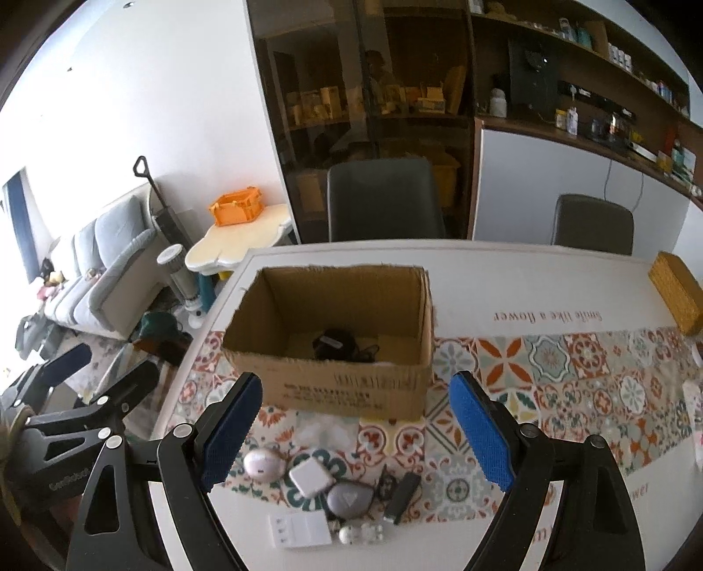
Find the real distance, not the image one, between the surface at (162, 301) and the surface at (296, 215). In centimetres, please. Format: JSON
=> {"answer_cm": 146.4}
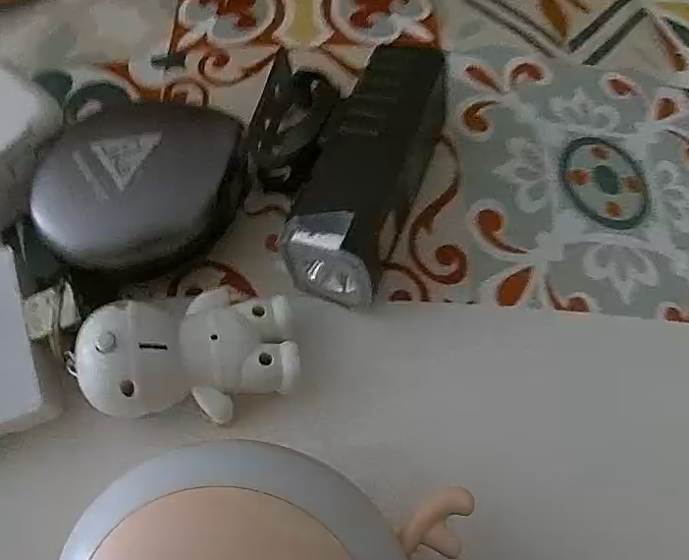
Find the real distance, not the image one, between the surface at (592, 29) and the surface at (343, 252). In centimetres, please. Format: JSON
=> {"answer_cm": 15.1}
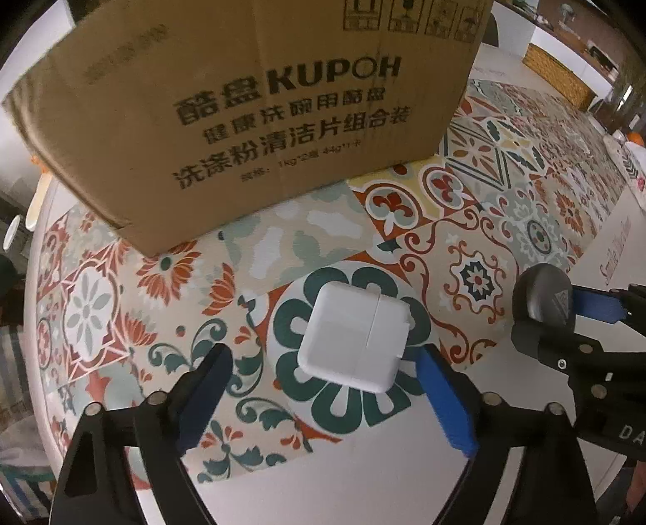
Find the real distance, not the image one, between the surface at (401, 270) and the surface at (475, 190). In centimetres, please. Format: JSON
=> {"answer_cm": 10.4}
